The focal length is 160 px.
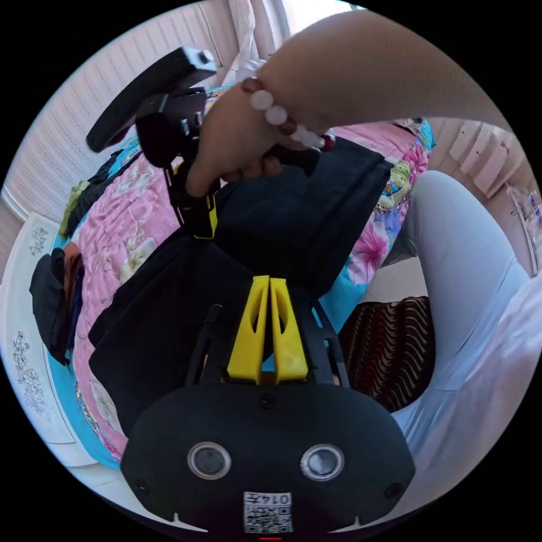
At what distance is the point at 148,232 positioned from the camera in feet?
0.938

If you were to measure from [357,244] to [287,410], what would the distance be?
0.286 metres

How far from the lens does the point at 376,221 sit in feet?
0.903

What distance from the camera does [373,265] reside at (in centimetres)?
27.9

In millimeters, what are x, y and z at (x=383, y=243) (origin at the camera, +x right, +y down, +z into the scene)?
(235, -69, 283)

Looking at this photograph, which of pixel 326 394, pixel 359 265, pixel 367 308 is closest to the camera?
pixel 326 394

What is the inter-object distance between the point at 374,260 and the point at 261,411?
12.71 inches

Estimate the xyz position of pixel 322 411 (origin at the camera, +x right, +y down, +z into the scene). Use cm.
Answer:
(1.8, 4.8, 4.2)

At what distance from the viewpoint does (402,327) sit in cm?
27.1

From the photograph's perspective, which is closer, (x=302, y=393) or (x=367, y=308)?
(x=302, y=393)

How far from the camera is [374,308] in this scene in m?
0.443

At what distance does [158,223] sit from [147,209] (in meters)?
0.120

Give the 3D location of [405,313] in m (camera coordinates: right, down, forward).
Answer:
(0.296, 0.082, 0.273)

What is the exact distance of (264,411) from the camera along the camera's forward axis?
43 millimetres

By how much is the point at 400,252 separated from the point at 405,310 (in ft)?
1.149

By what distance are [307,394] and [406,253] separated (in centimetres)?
67.7

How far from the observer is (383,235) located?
28.2 centimetres

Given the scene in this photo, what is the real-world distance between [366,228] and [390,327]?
0.816 ft

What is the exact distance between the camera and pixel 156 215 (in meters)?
0.298

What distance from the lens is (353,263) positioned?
0.267 m

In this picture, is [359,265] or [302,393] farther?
[359,265]

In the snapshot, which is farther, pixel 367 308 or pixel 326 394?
pixel 367 308

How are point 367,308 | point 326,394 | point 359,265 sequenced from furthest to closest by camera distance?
point 367,308, point 359,265, point 326,394
